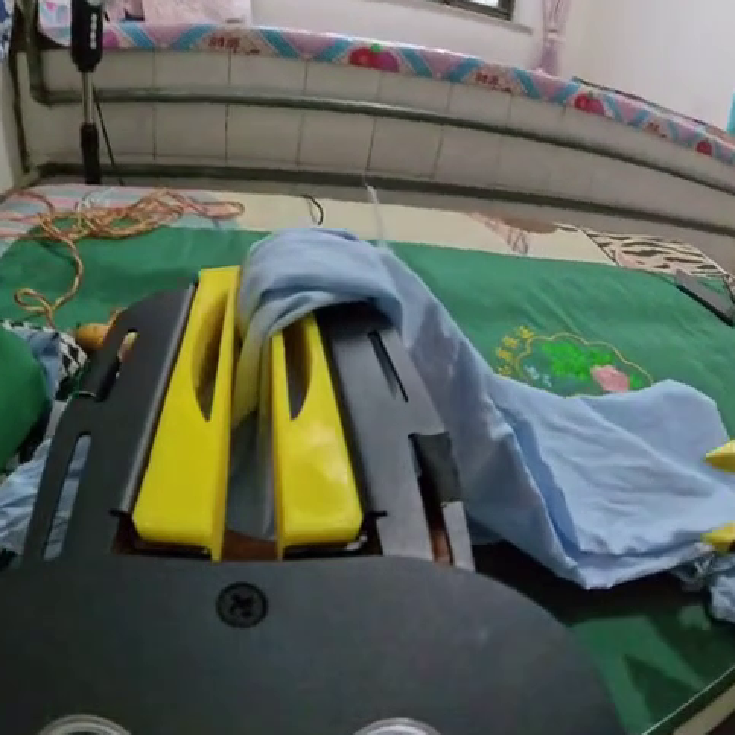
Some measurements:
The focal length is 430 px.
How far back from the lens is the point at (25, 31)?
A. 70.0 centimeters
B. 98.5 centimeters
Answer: A
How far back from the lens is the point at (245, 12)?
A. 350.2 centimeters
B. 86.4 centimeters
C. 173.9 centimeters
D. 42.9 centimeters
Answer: C
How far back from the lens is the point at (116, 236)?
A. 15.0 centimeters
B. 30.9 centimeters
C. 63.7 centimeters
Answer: C
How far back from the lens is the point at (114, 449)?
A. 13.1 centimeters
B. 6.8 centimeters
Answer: B
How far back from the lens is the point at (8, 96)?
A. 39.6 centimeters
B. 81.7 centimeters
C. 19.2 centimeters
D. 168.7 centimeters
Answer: B
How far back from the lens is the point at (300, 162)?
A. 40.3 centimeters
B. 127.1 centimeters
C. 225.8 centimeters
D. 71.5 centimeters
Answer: B
